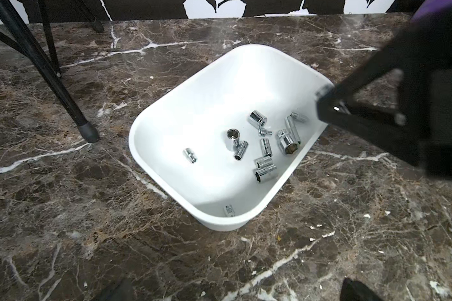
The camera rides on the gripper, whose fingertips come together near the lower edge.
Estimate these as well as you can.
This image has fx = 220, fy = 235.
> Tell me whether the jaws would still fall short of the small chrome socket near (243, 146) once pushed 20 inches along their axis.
No
